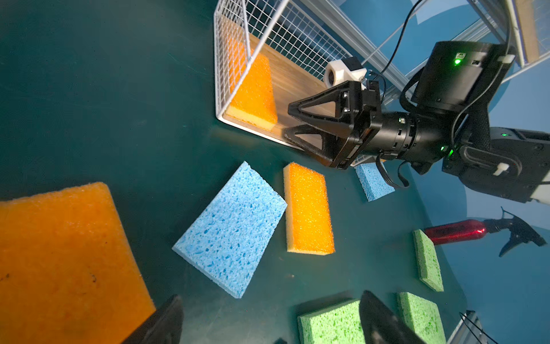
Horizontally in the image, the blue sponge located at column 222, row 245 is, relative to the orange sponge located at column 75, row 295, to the right.
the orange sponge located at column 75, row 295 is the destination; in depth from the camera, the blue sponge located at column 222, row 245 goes closer
